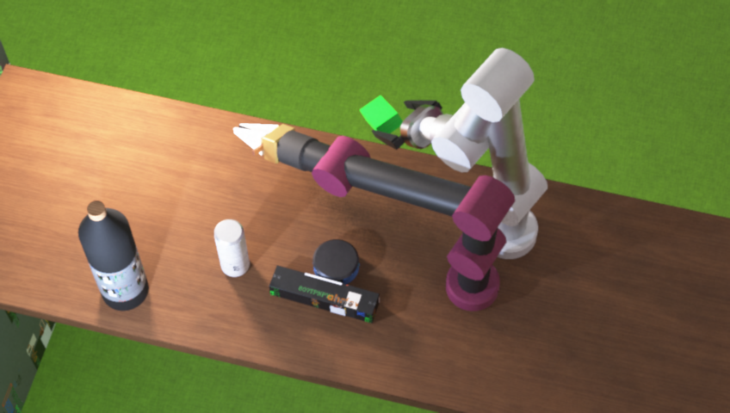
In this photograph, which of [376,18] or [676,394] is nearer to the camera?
[676,394]

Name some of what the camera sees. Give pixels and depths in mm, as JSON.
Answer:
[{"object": "block", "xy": [381, 115], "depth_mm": 2706}, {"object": "box", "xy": [324, 293], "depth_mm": 2639}]

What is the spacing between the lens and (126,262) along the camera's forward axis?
8.292 feet

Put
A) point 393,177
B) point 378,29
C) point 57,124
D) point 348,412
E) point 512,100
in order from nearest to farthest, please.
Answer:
1. point 512,100
2. point 393,177
3. point 57,124
4. point 348,412
5. point 378,29

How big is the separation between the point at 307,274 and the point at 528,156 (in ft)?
4.24

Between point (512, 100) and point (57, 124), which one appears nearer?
point (512, 100)

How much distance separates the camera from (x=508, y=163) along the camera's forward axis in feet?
8.13

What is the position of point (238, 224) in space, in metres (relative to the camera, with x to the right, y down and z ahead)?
(-0.227, 0.033, 2.600)

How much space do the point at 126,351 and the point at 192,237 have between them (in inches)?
35.46

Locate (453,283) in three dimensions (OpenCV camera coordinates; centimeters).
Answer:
(16.0, 14.0, 264.9)

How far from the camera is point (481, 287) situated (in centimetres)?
262.5

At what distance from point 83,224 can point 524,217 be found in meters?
0.78

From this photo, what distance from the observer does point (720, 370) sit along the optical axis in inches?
102.33

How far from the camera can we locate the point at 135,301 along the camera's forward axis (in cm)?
265.2

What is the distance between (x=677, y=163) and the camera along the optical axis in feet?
12.44

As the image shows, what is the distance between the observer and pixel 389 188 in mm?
2495

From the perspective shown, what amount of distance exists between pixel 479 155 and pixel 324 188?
0.995ft

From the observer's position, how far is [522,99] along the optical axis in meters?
3.89
